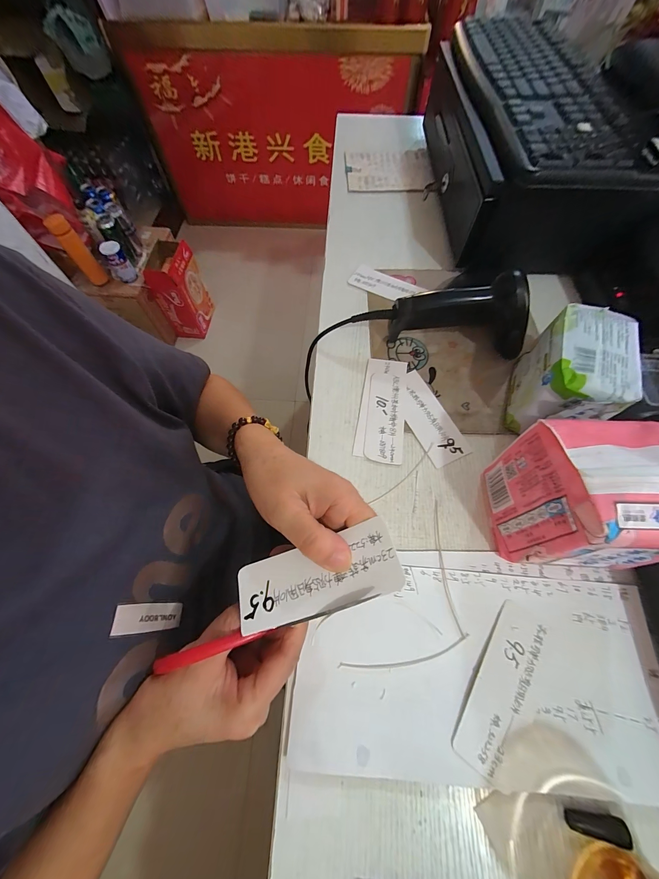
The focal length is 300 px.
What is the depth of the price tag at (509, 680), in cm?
22.5
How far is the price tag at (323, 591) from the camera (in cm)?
18.9
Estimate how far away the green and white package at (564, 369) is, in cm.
29.0
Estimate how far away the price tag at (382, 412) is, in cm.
32.6
